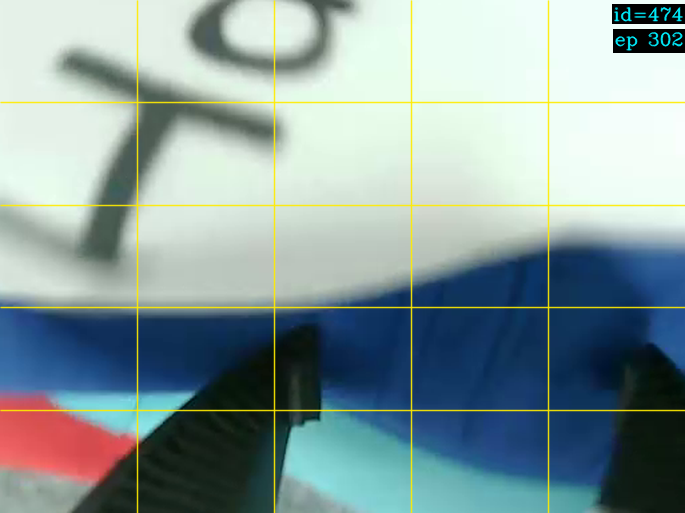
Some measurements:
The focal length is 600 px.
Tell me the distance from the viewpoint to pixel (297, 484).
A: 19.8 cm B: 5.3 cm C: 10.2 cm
A
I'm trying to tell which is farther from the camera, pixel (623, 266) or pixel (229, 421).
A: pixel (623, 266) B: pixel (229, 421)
A
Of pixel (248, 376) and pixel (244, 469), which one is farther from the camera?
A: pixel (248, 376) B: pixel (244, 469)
A
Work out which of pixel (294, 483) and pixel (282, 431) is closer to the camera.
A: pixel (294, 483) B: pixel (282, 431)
B
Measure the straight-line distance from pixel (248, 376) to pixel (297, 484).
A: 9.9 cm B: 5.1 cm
A
